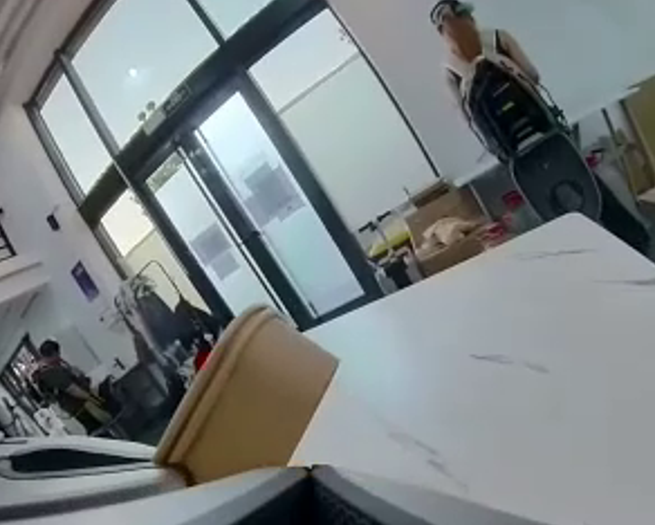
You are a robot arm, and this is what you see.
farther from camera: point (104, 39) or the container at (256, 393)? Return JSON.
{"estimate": "point (104, 39)"}
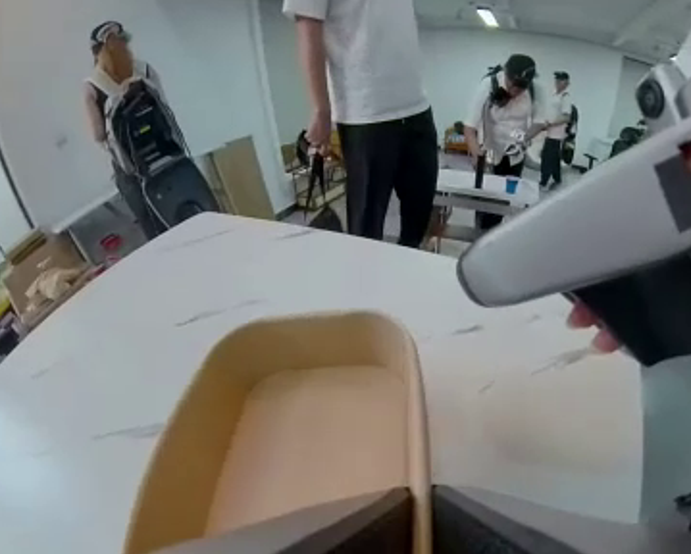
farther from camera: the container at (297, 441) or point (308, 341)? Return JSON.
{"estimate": "point (308, 341)"}
